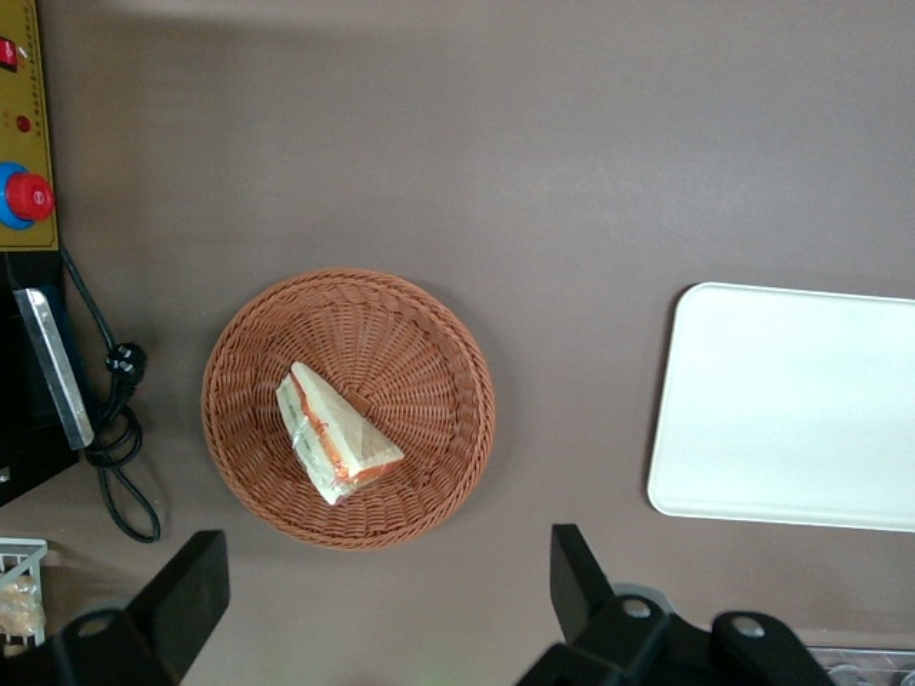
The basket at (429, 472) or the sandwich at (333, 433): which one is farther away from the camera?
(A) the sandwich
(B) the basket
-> B
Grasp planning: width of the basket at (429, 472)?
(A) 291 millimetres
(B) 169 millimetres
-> A
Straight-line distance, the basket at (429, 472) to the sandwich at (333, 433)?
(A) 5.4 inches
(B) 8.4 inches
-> A
